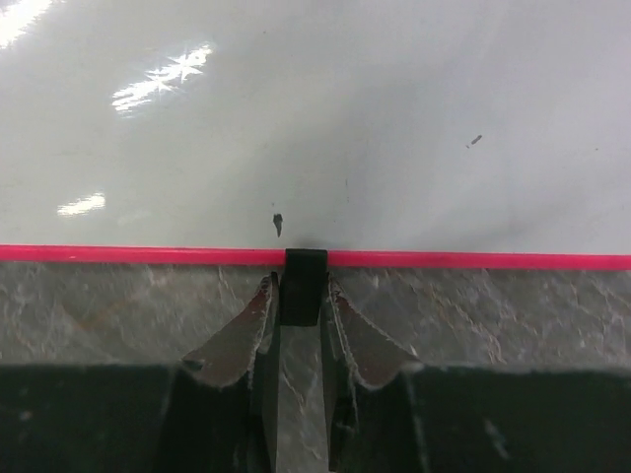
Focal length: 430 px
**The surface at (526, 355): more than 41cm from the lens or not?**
no

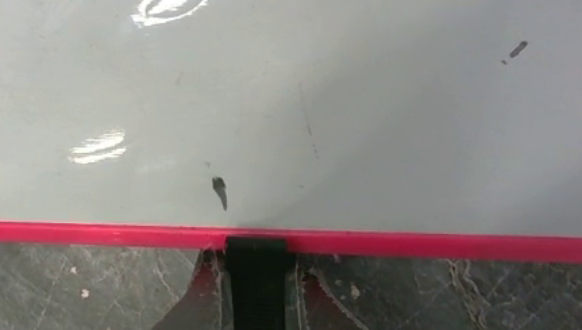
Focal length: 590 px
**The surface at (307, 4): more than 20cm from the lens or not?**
no

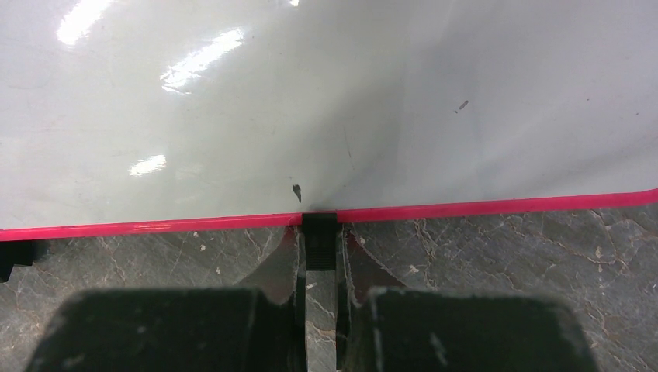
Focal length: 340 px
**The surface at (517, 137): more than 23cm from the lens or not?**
no

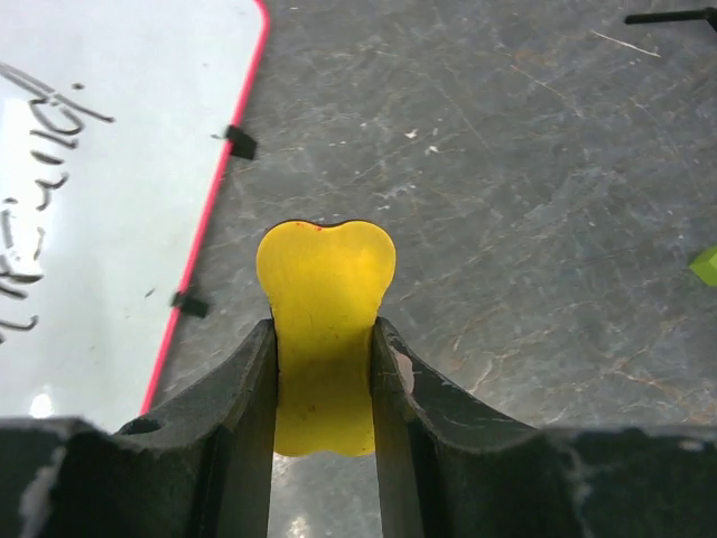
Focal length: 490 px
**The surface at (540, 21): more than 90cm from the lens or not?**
no

